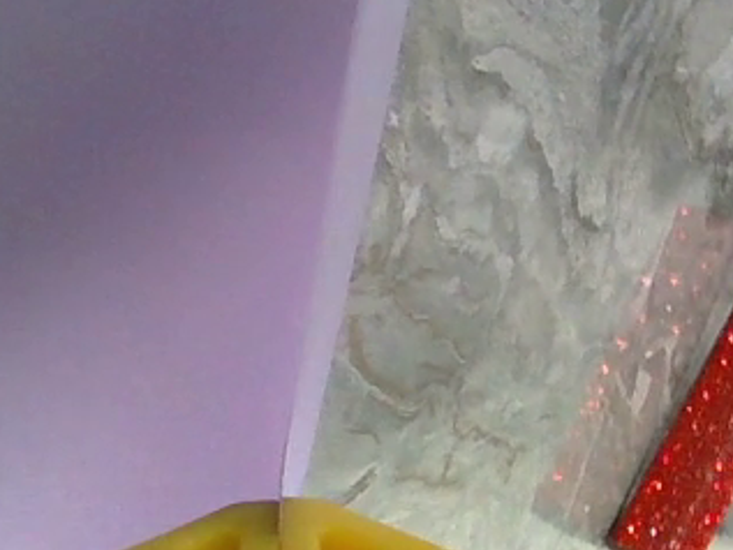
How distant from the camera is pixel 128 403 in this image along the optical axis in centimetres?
13.6

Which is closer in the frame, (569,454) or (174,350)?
(174,350)

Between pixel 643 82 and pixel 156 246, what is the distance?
0.666 ft

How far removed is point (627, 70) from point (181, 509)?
0.189 meters

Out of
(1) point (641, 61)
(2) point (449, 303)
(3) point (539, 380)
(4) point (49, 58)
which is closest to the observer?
(4) point (49, 58)

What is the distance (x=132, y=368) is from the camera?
0.442 feet

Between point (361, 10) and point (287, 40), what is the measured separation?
0.018m

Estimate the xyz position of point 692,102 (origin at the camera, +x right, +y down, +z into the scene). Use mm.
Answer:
(116, -62, 337)

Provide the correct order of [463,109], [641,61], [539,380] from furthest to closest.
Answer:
[539,380]
[641,61]
[463,109]

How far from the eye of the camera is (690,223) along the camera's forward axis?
0.391 meters

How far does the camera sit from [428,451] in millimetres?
248

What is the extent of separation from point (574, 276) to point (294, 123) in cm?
17.1

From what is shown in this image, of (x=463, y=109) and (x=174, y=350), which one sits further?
(x=463, y=109)

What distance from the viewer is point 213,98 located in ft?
0.425

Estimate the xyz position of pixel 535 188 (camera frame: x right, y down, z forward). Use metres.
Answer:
(0.044, -0.023, 0.246)

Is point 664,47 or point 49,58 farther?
point 664,47

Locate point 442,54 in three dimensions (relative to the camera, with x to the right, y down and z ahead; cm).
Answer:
(1.5, -4.5, 18.4)

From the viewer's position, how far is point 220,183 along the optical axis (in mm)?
136

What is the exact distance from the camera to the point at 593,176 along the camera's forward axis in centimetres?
27.9

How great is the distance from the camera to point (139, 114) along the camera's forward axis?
12.0cm

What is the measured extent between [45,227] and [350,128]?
6.1cm

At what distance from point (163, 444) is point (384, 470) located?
9.5 centimetres

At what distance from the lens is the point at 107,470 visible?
138 mm
